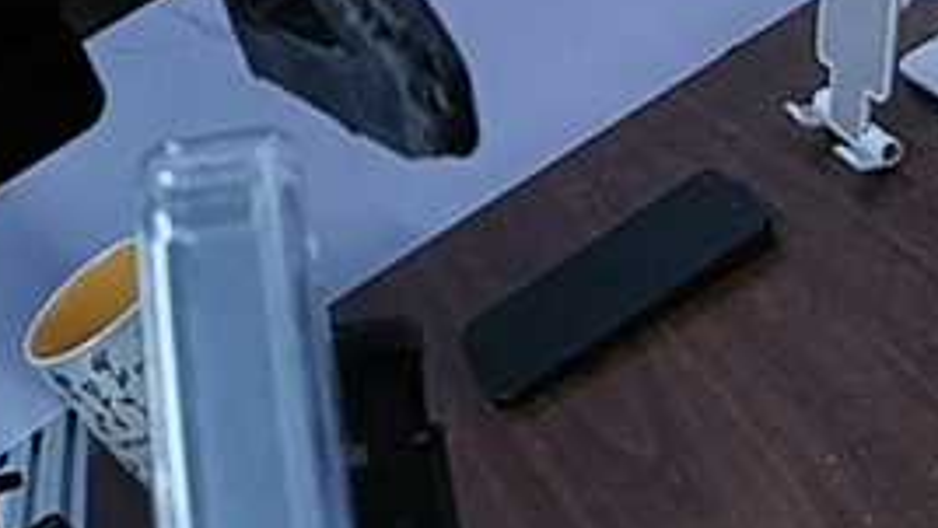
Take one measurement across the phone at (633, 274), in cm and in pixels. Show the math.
Real span ~ 14.7 cm
Endpoints: (477, 376), (753, 196)
Span in pixels = sqrt((753 - 477)**2 + (376 - 196)**2) = 330 px
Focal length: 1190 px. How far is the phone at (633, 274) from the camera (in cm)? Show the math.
Depth = focal length * real span / span in pixels = 1190 * 14.7 / 330 = 53.0 cm
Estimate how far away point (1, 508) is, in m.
0.705
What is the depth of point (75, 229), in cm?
69.6
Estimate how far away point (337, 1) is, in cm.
13.1
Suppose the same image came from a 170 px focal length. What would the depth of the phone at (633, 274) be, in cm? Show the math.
Depth = focal length * real span / span in pixels = 170 * 14.7 / 330 = 7.6 cm
